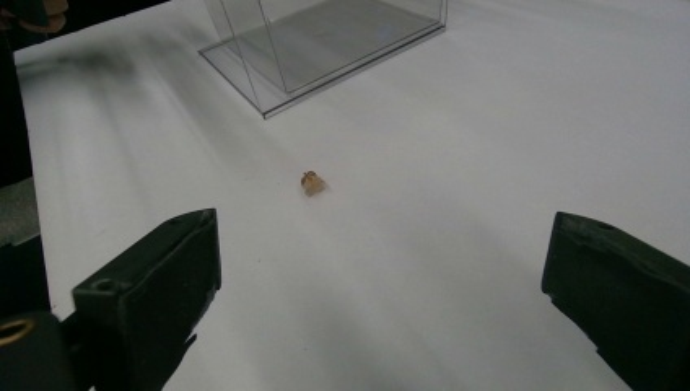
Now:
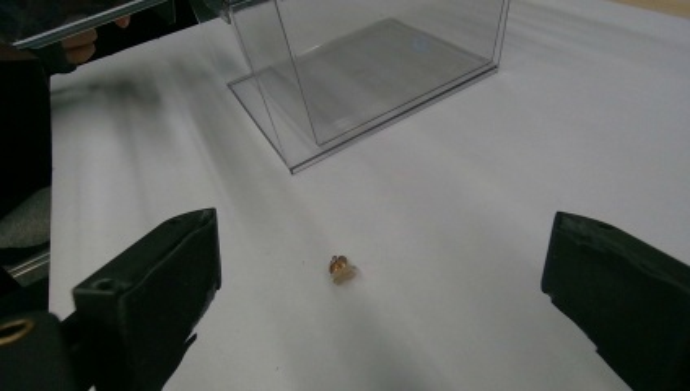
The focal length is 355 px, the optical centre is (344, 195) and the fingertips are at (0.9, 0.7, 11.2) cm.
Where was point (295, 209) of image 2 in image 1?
[269, 145]
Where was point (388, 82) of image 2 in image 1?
[347, 41]
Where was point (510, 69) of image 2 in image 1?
[456, 28]
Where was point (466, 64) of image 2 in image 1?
[416, 25]
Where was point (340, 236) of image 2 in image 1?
[310, 161]
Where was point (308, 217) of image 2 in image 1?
[281, 150]
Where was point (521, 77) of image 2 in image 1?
[468, 35]
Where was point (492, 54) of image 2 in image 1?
[439, 16]
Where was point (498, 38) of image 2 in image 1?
[443, 3]
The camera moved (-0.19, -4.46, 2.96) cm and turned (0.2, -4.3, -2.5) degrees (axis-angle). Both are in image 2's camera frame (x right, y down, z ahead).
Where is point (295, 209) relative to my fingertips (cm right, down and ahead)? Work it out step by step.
In image 1: (269, 145)
Lens distortion: small
Without the rotation = (269, 145) rotated by (-0.2, 4.3, 2.5) degrees = (299, 144)
Parallax in y = 144 - 209 = -65 px
Pixels from centre = 144 - 195 = -51 px
Depth = (focal length · move down - pixels from centre · move ahead) / parallax = (355 · (-4.46) - (-51) · 2.96) / (-65) = (-1583.3 - (-150.96)) / (-65) = -1432.34 / (-65) = 22.0 cm
Right of the camera = (x - centre x) · depth / focal length = (295 - 344) · 22.0 / 355 = -3.0 cm
Down from the camera = (y - centre y) · depth / focal length = (209 - 195) · 22.0 / 355 = 0.9 cm
From the fingertips = (right, down, depth) - fingertips = (-3.0, 0.9, 22.0) - (0.9, 0.7, 11.2) = (-3.9, 0.2, 10.8) cm
Is that point where the fingertips would close? no
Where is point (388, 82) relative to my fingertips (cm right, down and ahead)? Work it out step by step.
In image 1: (347, 41)
Lens distortion: small
Without the rotation = (347, 41) rotated by (-0.2, 4.3, 2.5) degrees = (380, 43)
Parallax in y = 43 - 82 = -39 px
Pixels from centre = 43 - 195 = -152 px
Depth = (focal length · move down - pixels from centre · move ahead) / parallax = (355 · (-4.46) - (-152) · 2.96) / (-39) = (-1583.3 - (-449.92)) / (-39) = -1133.38 / (-39) = 29.1 cm
Right of the camera = (x - centre x) · depth / focal length = (388 - 344) · 29.1 / 355 = 3.6 cm
Down from the camera = (y - centre y) · depth / focal length = (82 - 195) · 29.1 / 355 = -9.3 cm
From the fingertips = (right, down, depth) - fingertips = (3.6, -9.3, 29.1) - (0.9, 0.7, 11.2) = (2.7, -10.0, 17.9) cm
Is that point where the fingertips would close? no
